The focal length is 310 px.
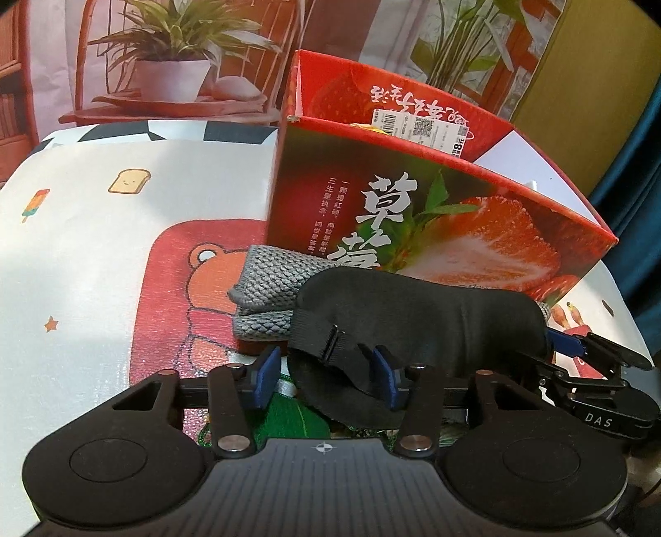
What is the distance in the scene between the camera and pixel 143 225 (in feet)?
0.759

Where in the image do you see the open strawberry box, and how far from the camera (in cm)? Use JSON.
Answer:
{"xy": [434, 215], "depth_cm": 17.2}

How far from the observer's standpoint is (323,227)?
176mm

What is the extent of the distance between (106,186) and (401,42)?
52.8 centimetres

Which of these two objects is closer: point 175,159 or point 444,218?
point 444,218

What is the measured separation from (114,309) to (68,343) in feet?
0.143

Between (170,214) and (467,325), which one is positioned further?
(170,214)

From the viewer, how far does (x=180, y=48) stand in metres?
0.373

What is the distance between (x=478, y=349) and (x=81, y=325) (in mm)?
268

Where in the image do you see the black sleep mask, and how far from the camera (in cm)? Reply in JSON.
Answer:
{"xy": [413, 314], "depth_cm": 17.1}

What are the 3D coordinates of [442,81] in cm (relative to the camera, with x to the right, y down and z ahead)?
(23.2, -39.6, 49.9)

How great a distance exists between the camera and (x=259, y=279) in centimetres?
16.5

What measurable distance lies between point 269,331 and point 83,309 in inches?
5.55

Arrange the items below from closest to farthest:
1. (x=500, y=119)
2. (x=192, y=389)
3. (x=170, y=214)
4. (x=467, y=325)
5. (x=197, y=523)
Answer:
1. (x=197, y=523)
2. (x=192, y=389)
3. (x=467, y=325)
4. (x=170, y=214)
5. (x=500, y=119)

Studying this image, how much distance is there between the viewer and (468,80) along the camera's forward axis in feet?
1.621

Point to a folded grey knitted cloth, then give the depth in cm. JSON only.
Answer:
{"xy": [269, 277], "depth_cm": 16.7}

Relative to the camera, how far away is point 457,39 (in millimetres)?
421

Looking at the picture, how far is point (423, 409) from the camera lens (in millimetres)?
73

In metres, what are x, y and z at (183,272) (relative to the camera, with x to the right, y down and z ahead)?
(-0.106, -0.004, 0.214)

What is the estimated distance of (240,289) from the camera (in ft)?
0.537
